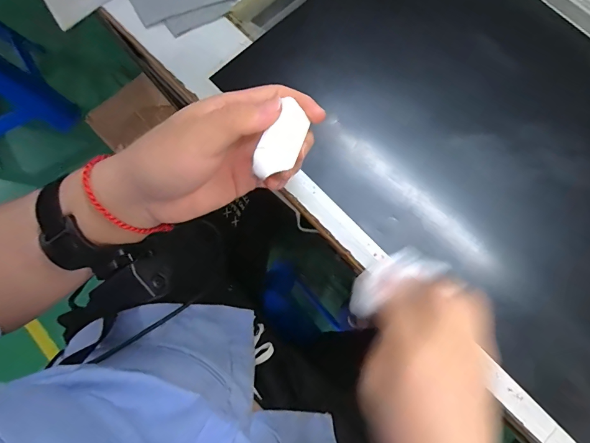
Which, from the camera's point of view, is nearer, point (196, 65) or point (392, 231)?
point (392, 231)

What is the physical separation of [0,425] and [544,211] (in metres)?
0.410

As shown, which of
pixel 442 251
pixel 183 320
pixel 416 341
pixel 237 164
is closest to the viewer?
pixel 416 341

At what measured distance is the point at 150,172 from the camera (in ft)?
0.767

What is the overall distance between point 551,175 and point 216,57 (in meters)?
0.336

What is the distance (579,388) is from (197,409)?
0.324 m

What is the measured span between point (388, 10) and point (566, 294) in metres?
0.312

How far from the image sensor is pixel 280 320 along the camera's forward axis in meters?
0.614

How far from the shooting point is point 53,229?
0.869 feet

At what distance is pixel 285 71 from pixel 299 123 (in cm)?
12.3

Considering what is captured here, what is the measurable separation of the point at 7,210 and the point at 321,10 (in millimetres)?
322

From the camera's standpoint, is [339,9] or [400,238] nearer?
[400,238]

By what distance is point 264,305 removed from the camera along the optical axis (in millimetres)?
600

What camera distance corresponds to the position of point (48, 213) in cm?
26.7

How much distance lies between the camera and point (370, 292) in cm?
27.6

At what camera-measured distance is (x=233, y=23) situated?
0.359 m

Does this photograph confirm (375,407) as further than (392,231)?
No

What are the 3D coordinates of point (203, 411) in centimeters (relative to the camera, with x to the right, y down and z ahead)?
(-8.0, 16.9, 36.3)

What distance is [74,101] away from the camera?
1204mm

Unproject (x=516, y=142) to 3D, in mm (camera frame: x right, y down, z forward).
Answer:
(212, -76, 323)

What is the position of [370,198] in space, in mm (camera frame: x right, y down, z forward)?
(68, -21, 316)

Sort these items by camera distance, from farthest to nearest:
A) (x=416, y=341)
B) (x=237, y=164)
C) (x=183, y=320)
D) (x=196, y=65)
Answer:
1. (x=183, y=320)
2. (x=196, y=65)
3. (x=237, y=164)
4. (x=416, y=341)

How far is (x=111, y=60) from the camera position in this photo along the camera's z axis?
1048mm
